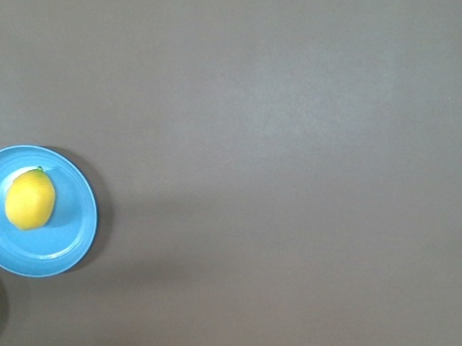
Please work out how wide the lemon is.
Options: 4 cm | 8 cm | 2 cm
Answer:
8 cm
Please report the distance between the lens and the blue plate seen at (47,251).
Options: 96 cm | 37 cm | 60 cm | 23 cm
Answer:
60 cm
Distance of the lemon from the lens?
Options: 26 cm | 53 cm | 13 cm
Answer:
53 cm
